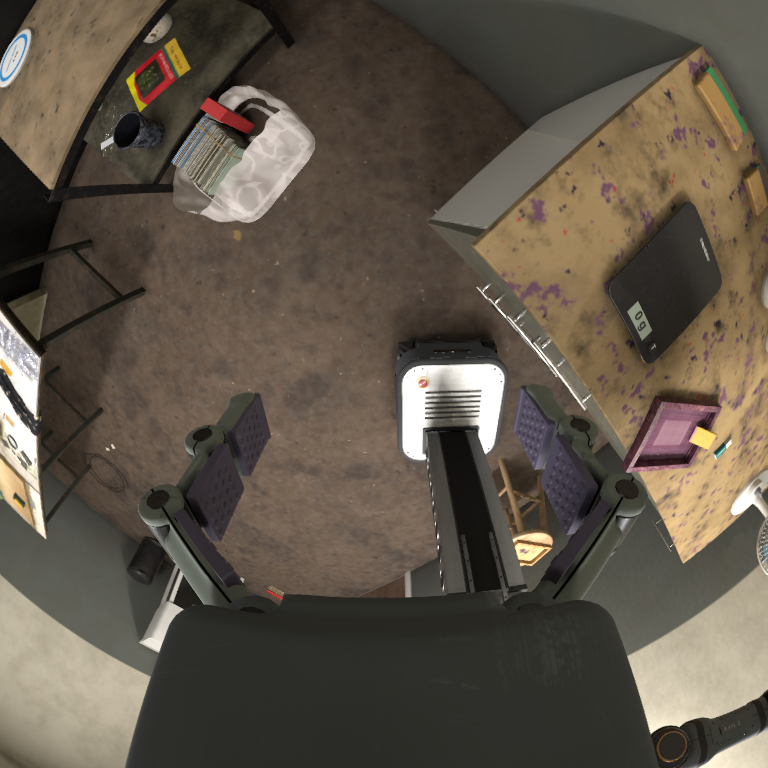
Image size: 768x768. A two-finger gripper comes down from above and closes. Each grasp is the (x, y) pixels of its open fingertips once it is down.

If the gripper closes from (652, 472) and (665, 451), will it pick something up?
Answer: Yes

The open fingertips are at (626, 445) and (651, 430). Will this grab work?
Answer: No

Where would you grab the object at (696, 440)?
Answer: [[683, 413], [698, 390]]

